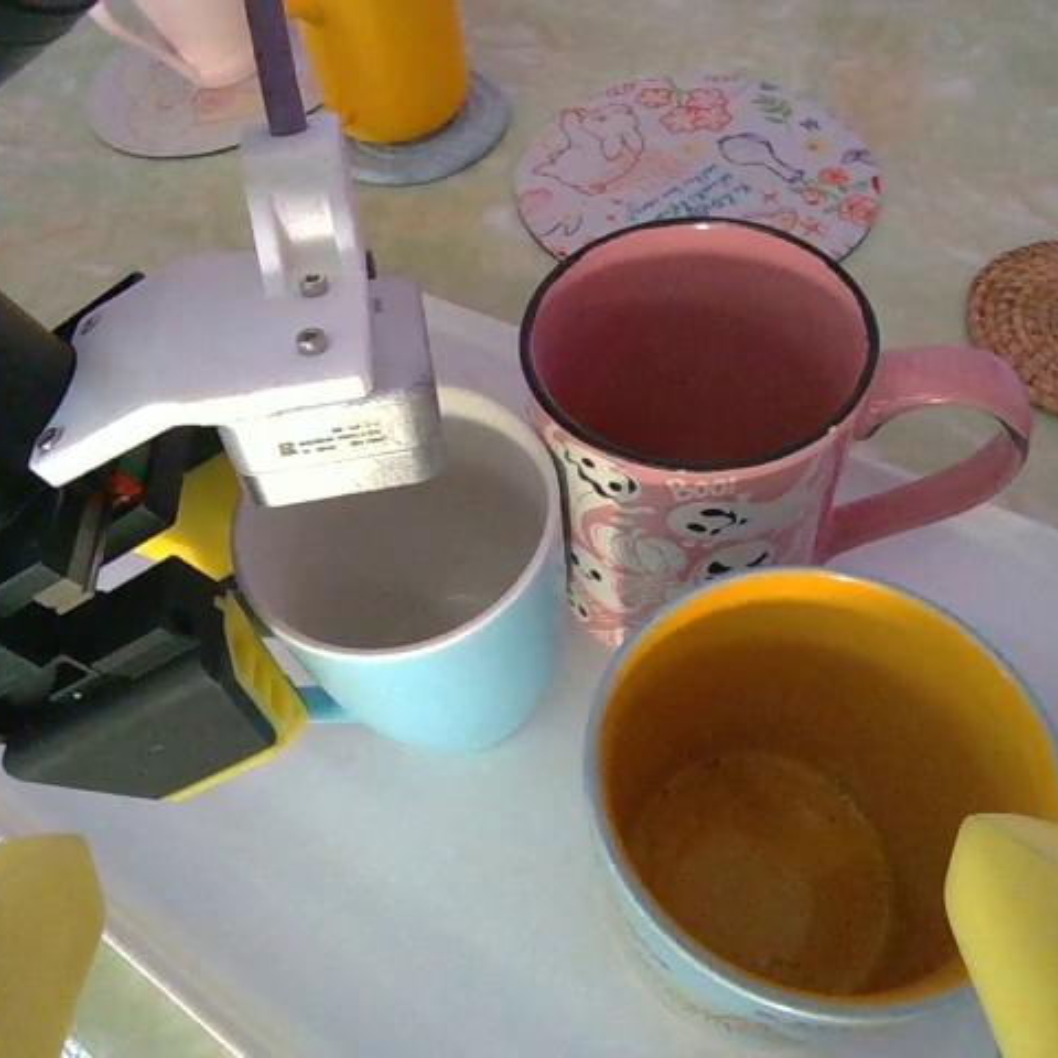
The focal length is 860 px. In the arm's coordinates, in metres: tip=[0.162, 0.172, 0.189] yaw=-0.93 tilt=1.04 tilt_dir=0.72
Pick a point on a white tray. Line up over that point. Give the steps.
White tray: pixel (457, 882)
Going straight down, the gripper lands at: (607, 1014)
Gap right in the picture ~ -0.043 m
Gap up in the picture ~ 0.036 m
Picture right, in the arm's axes = (cos(yaw), sin(yaw)) = (cos(-0.93), sin(-0.93)) = (0.598, -0.802)
Picture up, in the arm's axes = (-sin(yaw), cos(yaw)) = (0.802, 0.598)
Move = gap right * picture right + gap up * picture up = -0.043 * (0.598, -0.802) + 0.036 * (0.802, 0.598) = (0.003, 0.056) m
New position = tip + move = (0.162, 0.172) + (0.003, 0.056) = (0.165, 0.228) m
Distance to move = sqrt(0.003**2 + 0.056**2) = 0.056 m
Lined up already (within 0.02 m)? 0.056 >= 0.02, so no
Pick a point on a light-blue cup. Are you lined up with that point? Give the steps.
Light-blue cup: pixel (435, 695)
Going straight down, the gripper lands at: (607, 1014)
Gap right in the picture ~ -0.035 m
Gap up in the picture ~ 0.066 m
Picture right, in the arm's axes = (cos(yaw), sin(yaw)) = (cos(-0.93), sin(-0.93)) = (0.598, -0.802)
Picture up, in the arm's axes = (-sin(yaw), cos(yaw)) = (0.802, 0.598)
Move = gap right * picture right + gap up * picture up = -0.035 * (0.598, -0.802) + 0.066 * (0.802, 0.598) = (0.032, 0.068) m
New position = tip + move = (0.162, 0.172) + (0.032, 0.068) = (0.194, 0.240) m
Distance to move = sqrt(0.032**2 + 0.068**2) = 0.075 m
Lined up (within 0.02 m)? 0.075 >= 0.02, so no
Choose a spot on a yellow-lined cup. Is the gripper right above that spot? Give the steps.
Yellow-lined cup: pixel (787, 750)
Going straight down, the gripper lands at: (607, 1014)
Gap right in the picture ~ 0.059 m
Gap up in the picture ~ 0.066 m
Picture right, in the arm's axes = (cos(yaw), sin(yaw)) = (cos(-0.93), sin(-0.93)) = (0.598, -0.802)
Picture up, in the arm's axes = (-sin(yaw), cos(yaw)) = (0.802, 0.598)
Move = gap right * picture right + gap up * picture up = 0.059 * (0.598, -0.802) + 0.066 * (0.802, 0.598) = (0.088, -0.008) m
New position = tip + move = (0.162, 0.172) + (0.088, -0.008) = (0.250, 0.164) m
Distance to move = sqrt(0.088**2 + (-0.008)**2) = 0.088 m
Lined up (within 0.02 m)? 0.088 >= 0.02, so no
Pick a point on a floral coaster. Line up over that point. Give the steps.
Floral coaster: pixel (702, 159)
Going straight down, the gripper lands at: (607, 1014)
Gap right in the picture ~ 0.078 m
Gap up in the picture ~ 0.379 m
Picture right, in the arm's axes = (cos(yaw), sin(yaw)) = (cos(-0.93), sin(-0.93)) = (0.598, -0.802)
Picture up, in the arm's axes = (-sin(yaw), cos(yaw)) = (0.802, 0.598)
Move = gap right * picture right + gap up * picture up = 0.078 * (0.598, -0.802) + 0.379 * (0.802, 0.598) = (0.351, 0.164) m
New position = tip + move = (0.162, 0.172) + (0.351, 0.164) = (0.513, 0.336) m
Distance to move = sqrt(0.351**2 + 0.164**2) = 0.387 m
Lined up already (within 0.02 m)? 0.387 >= 0.02, so no
